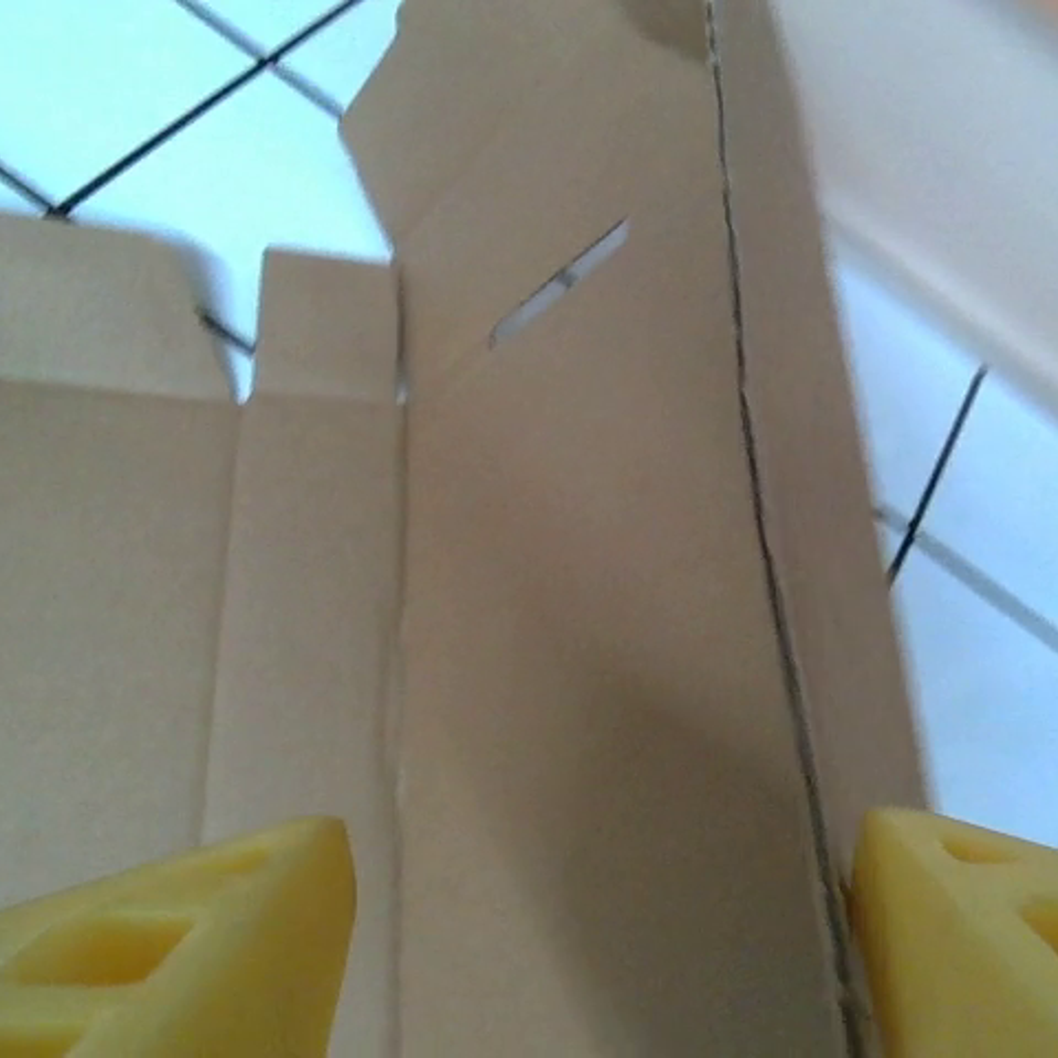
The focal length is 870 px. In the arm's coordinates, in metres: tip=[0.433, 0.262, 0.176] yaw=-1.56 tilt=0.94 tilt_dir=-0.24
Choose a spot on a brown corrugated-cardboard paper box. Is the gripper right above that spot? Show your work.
Brown corrugated-cardboard paper box: at (516, 589)
Spot straight below the gripper: (415, 911)
Error right in the image ~ 0.012 m
Error up in the image ~ 0.068 m
Image right, in the arm's axes = (cos(yaw), sin(yaw)) = (cos(-1.56), sin(-1.56)) = (0.011, -1.000)
Image up, in the arm's axes = (-sin(yaw), cos(yaw)) = (1.000, 0.011)
Move = error right * image right + error up * image up = 0.012 * (0.011, -1.000) + 0.068 * (1.000, 0.011) = (0.068, -0.011) m
Goal = tip + move = (0.433, 0.262) + (0.068, -0.011) = (0.501, 0.251) m
Length of the move = sqrt(0.068**2 + (-0.011)**2) = 0.069 m
Lined up (within 0.02 m)? 0.069 >= 0.02, so no
